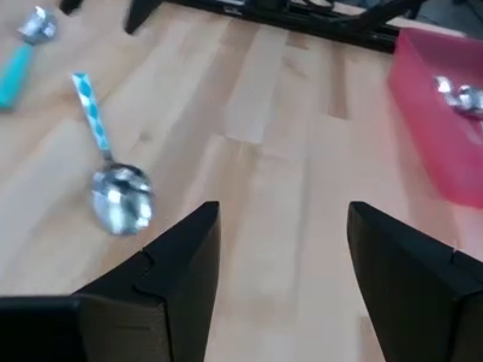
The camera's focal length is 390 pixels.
Horizontally, the teal-and-white patterned handle at (81,79) is offset from the gripper to the left.
The left/right displacement of the spoon at (123,196) relative to the tool tip is 10.0 cm to the left.
The gap between the jaw tips and the teal-striped handle at (6,89) is about 33.3 cm.
In this image, the depth of the teal-and-white patterned handle at (81,79) is roughly 37.5 cm.
The approach-axis offset between the TCP and the spoon at (123,196) is 15.1 cm.
